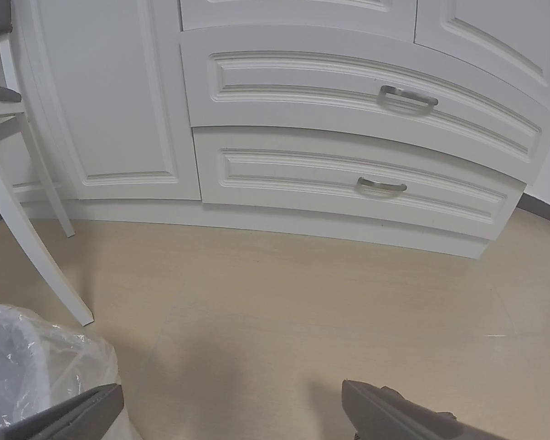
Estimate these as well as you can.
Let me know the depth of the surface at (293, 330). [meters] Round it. 0.38 meters
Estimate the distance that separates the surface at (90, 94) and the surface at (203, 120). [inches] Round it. 11 inches
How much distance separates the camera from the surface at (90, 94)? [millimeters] 405 millimeters
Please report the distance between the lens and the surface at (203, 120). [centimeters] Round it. 44 centimeters
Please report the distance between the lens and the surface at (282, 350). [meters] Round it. 0.35 meters
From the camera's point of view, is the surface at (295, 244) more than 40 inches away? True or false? false
